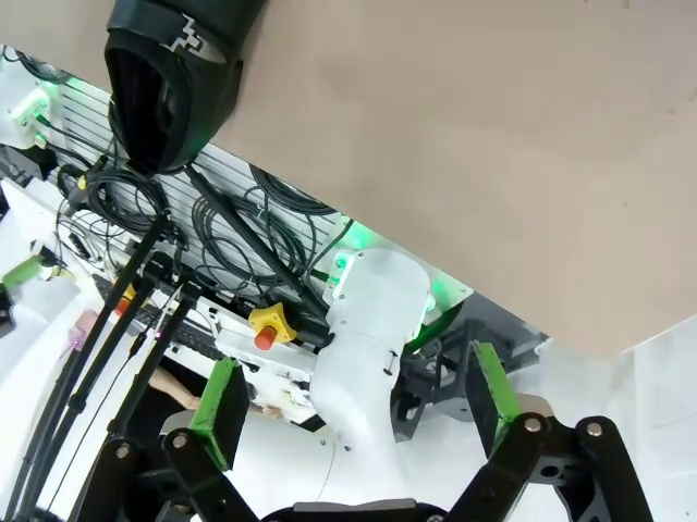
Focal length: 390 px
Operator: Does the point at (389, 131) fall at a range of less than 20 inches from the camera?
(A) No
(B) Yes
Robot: B
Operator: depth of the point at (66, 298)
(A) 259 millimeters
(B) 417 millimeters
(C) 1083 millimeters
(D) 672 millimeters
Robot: C
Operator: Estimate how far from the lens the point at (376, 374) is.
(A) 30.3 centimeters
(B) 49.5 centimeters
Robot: B
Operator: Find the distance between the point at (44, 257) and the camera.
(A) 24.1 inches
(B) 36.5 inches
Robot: B
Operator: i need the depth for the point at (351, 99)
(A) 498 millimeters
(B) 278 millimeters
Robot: B
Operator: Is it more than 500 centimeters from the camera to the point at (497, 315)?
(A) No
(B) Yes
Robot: A
